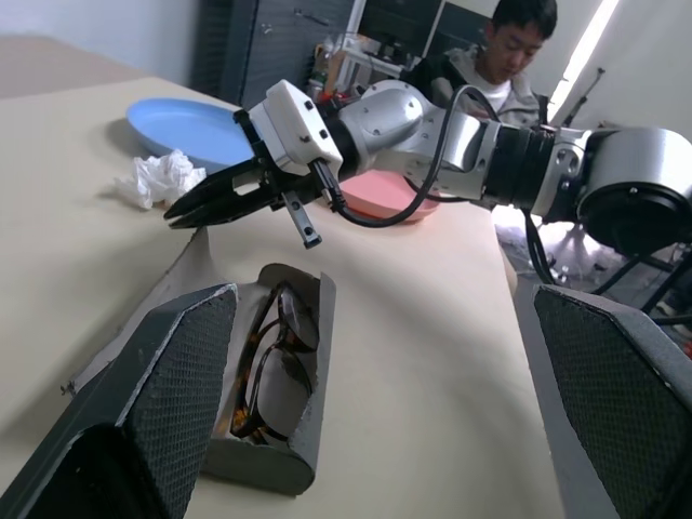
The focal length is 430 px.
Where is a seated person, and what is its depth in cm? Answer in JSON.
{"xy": [508, 50], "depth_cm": 108.8}
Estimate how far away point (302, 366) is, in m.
0.249
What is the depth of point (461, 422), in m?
0.281
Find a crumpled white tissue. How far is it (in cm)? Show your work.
Location: (156, 176)
Opposite edges: (136, 205), (181, 153)
Size in the image = sqrt((181 - 136)^2 + (205 - 153)^2) = 69 px
Physical size: about 6.5 cm
Distance = focal length * physical size / size in the image = 430 * 6.5 / 69 = 40.5 cm
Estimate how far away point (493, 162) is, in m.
0.319
